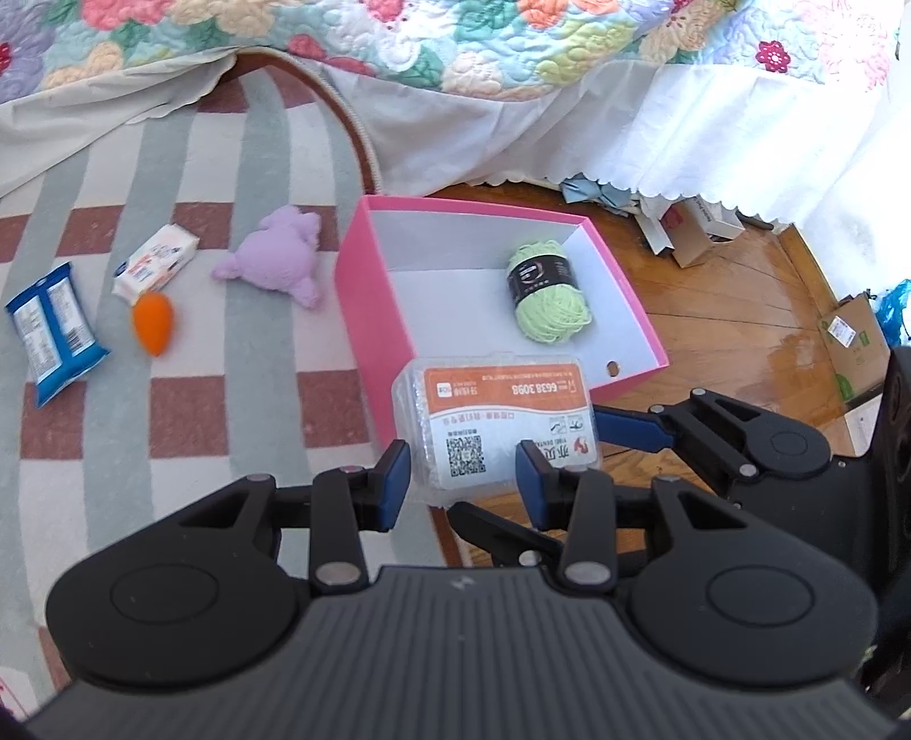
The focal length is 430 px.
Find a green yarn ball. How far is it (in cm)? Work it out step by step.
Location: (547, 290)
Opposite edges: (514, 305), (576, 278)
Apparent size = √((576 − 514)² + (305 − 278)²) = 68 px
Physical size ≈ 7.5 cm
Depth = focal length × physical size ÷ apparent size = 430 × 7.5 ÷ 68 = 47.4 cm
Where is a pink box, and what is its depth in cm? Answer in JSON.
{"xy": [353, 319], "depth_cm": 36.8}
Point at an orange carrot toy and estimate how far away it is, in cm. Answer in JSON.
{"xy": [152, 324], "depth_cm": 27.6}
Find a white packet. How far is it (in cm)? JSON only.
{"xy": [157, 260], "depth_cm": 30.7}
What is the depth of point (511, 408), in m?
0.165
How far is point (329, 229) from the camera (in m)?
0.435
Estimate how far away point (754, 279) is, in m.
1.043
